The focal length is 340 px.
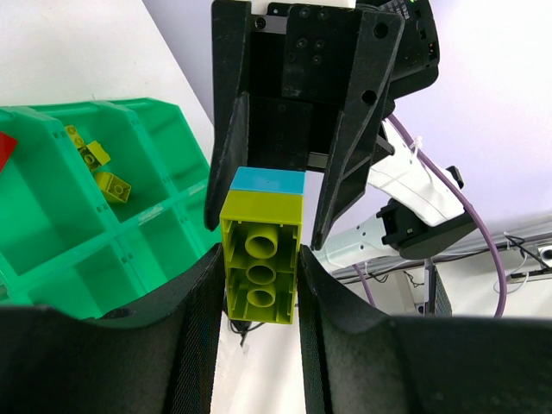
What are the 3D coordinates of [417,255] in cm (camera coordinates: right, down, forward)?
(22.0, 7.2, 51.7)

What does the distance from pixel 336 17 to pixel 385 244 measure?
0.403m

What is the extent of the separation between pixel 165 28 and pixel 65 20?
0.866 ft

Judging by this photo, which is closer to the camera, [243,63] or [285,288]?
[285,288]

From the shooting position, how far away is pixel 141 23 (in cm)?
68.3

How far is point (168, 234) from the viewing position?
50.5 centimetres

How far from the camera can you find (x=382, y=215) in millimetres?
535

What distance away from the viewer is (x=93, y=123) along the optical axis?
47.4cm

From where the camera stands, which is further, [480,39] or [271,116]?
[480,39]

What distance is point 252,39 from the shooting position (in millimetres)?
188

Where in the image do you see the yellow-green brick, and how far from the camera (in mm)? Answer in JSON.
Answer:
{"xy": [261, 249], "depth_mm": 137}

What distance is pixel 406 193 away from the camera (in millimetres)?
415

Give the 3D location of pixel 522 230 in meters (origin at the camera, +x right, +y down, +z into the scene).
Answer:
(0.614, 0.053, 0.828)

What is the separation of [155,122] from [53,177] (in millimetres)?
244

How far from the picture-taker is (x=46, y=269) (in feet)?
1.005

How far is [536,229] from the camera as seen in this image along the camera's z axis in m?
0.813

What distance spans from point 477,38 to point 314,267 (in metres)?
0.730

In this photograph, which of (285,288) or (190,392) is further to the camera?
(285,288)
